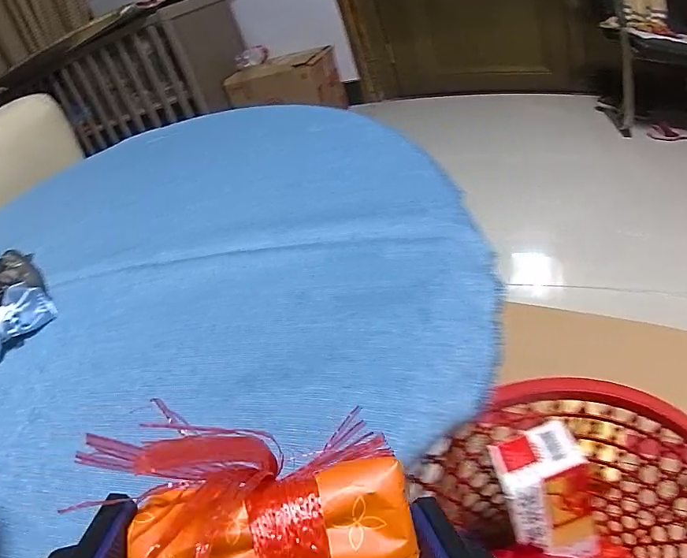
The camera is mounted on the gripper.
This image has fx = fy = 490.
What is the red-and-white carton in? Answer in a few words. in the red basket
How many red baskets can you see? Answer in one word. One
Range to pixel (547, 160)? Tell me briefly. Approximately 1.67 metres.
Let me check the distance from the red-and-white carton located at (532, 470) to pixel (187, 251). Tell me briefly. ~0.29 metres
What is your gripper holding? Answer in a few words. an orange package with red ribbon
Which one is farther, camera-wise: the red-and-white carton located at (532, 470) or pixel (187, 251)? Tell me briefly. Pixel (187, 251) sits farther back.
